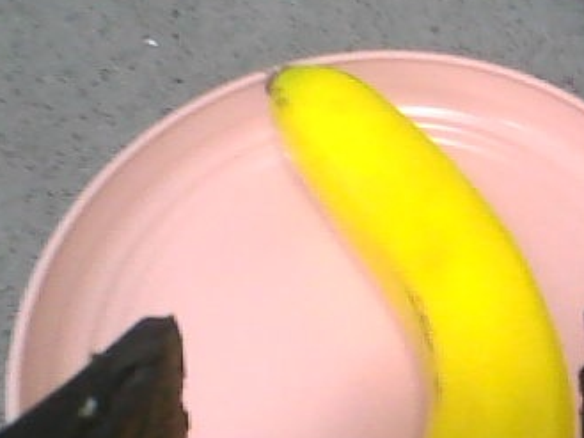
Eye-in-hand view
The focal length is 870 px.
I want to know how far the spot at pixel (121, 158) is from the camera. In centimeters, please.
28.5
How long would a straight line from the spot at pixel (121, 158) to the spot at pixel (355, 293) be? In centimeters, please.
8.6
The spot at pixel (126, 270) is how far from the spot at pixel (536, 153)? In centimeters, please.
13.8
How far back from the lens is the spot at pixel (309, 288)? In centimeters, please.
27.8
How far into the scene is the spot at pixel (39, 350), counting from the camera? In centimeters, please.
25.3
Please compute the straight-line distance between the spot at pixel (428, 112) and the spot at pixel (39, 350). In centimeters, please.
14.5
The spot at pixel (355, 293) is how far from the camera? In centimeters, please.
27.5
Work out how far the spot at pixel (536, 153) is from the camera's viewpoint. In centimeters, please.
28.4
